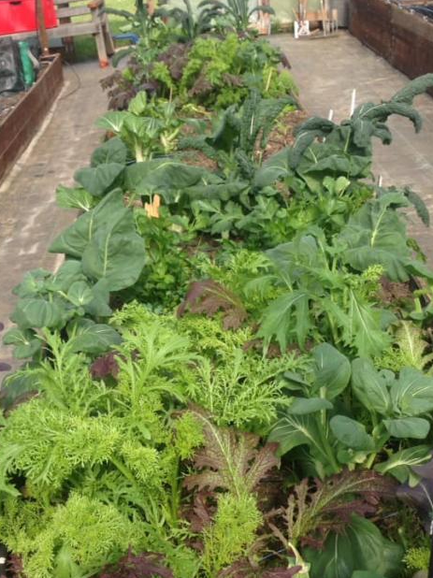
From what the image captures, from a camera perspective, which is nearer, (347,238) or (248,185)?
(347,238)

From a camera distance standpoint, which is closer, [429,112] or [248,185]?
[248,185]

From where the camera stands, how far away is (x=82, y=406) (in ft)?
6.94

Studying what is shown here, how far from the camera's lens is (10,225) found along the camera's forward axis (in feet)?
21.6

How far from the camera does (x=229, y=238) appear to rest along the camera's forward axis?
3778mm

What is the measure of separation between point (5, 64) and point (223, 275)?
8.51m

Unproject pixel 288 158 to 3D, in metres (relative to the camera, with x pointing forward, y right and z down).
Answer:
(3.88, 0.35, -0.63)

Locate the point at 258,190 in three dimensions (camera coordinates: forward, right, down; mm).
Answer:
(3780, 197, -462)

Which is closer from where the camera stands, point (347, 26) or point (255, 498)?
point (255, 498)

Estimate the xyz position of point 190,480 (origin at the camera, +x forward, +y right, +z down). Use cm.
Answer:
(199, -7, 48)

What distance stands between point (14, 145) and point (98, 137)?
1036 mm

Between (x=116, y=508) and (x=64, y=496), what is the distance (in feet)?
0.88

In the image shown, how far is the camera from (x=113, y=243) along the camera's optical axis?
10.1 ft

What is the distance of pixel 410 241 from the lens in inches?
130

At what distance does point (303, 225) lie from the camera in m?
3.32

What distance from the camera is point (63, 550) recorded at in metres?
1.80

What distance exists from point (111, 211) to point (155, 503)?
1.56 meters

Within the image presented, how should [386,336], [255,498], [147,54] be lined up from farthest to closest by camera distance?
[147,54], [386,336], [255,498]

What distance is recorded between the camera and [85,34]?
13136 mm

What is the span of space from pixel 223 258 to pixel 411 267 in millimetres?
878

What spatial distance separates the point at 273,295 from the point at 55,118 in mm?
8023

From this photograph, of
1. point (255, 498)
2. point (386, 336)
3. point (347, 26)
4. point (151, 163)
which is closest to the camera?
point (255, 498)

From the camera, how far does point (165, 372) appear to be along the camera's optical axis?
2.27m
